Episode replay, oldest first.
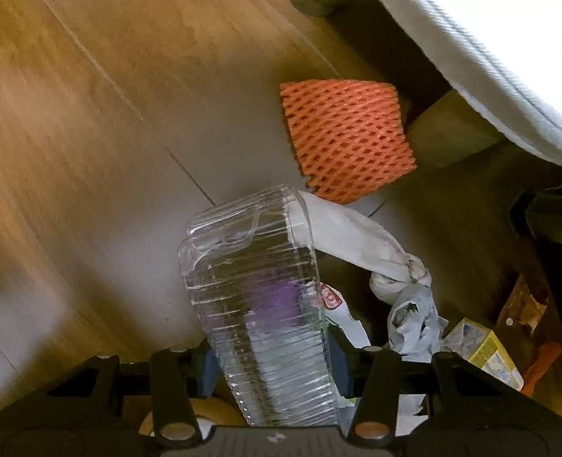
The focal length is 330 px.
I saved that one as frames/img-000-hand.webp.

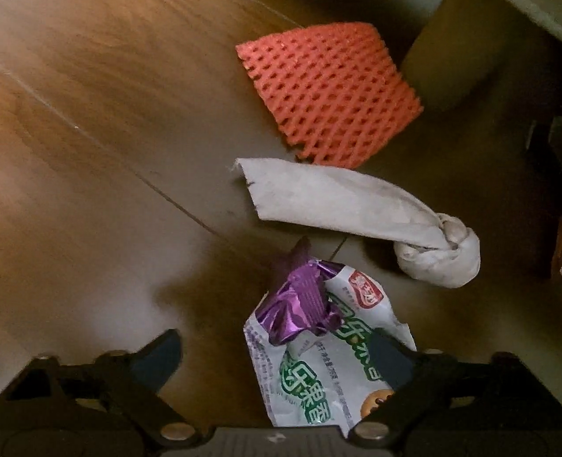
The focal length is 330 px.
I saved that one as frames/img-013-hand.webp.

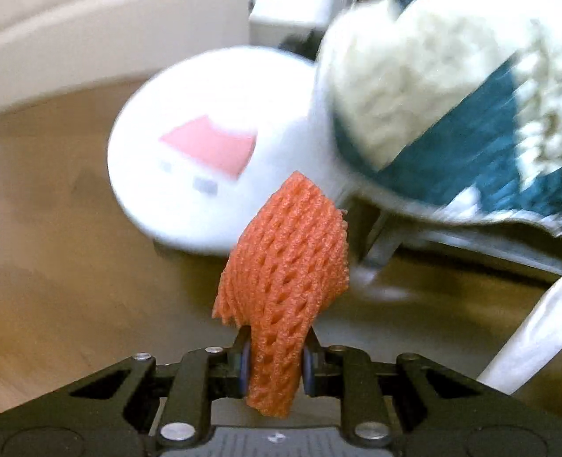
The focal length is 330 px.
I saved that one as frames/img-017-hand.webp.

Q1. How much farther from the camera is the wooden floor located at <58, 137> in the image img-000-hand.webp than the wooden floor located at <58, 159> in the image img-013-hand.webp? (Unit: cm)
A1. 5.9 cm

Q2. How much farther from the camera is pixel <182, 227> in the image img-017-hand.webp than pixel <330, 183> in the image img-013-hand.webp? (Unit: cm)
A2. 11.5 cm

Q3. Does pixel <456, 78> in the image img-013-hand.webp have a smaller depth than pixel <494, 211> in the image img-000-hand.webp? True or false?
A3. true

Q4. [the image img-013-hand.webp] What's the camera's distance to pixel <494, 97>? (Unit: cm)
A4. 20.0 cm

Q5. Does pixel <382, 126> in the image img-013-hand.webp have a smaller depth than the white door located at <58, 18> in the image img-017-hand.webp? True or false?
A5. true

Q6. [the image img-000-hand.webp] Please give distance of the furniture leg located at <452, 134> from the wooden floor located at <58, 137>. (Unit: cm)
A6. 29.1 cm

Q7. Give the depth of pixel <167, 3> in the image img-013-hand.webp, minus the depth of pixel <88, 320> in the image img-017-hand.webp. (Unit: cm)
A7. -22.3 cm

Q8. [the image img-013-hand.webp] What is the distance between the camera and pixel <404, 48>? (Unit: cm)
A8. 18.8 cm

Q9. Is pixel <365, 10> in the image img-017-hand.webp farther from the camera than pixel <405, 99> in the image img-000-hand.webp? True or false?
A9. false

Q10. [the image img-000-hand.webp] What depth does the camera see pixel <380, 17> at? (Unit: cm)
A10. 22.6 cm

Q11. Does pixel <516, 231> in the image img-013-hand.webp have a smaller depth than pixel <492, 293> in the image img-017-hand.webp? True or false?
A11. true

